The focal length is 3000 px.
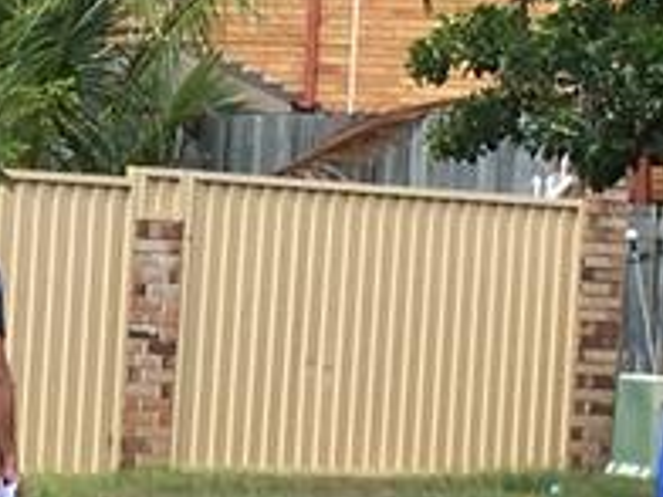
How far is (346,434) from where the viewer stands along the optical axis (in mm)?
18175

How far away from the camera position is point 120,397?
57.1ft

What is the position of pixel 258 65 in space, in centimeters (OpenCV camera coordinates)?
(-70, -175, 2871)

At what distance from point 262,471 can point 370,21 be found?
10739mm

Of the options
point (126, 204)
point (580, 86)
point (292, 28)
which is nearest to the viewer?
point (580, 86)

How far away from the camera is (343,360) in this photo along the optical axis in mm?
18142

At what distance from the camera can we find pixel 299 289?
58.9 feet

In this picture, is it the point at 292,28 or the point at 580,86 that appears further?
the point at 292,28

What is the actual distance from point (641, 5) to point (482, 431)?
18.0 feet

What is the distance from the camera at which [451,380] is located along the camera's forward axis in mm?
18494

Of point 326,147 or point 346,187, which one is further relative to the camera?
point 326,147

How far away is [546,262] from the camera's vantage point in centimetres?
1878

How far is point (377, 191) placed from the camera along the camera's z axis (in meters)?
18.2

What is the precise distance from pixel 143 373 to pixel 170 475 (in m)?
0.69

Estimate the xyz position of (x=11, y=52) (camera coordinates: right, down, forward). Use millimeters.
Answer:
(-2058, -1267, 19242)

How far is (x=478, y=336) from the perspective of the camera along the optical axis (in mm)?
18571

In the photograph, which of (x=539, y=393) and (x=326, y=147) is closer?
(x=539, y=393)

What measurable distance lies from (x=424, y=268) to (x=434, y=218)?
0.32 m

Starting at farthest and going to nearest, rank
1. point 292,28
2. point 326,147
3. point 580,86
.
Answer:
point 292,28 > point 326,147 > point 580,86

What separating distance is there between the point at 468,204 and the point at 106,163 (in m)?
2.79

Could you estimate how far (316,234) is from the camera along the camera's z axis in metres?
18.0

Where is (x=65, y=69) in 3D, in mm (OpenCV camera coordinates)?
(-1741, -1178, 19613)

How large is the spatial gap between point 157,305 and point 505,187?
596 cm
